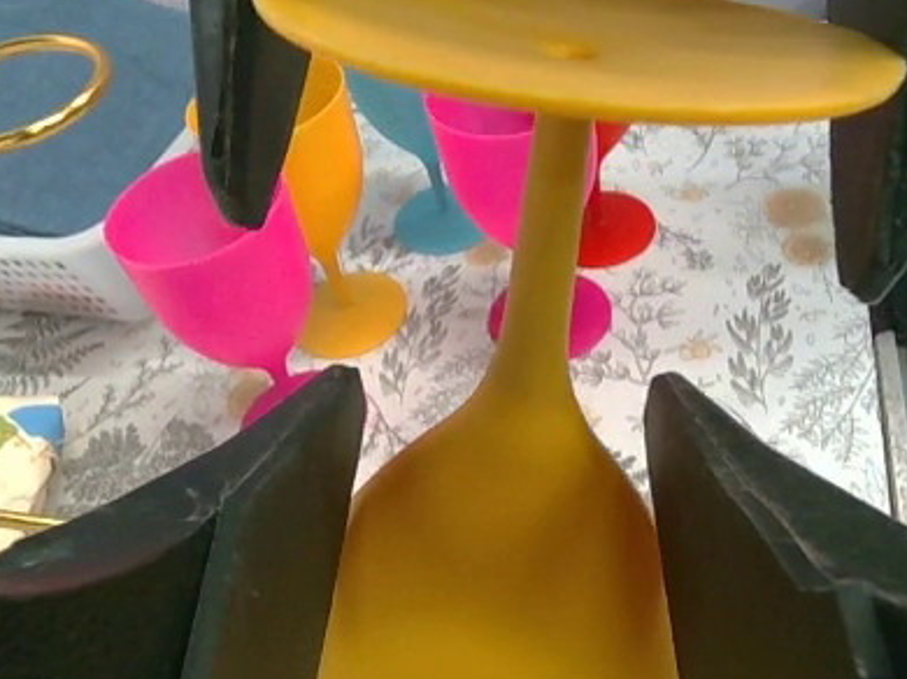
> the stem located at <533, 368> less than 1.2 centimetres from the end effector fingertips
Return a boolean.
false
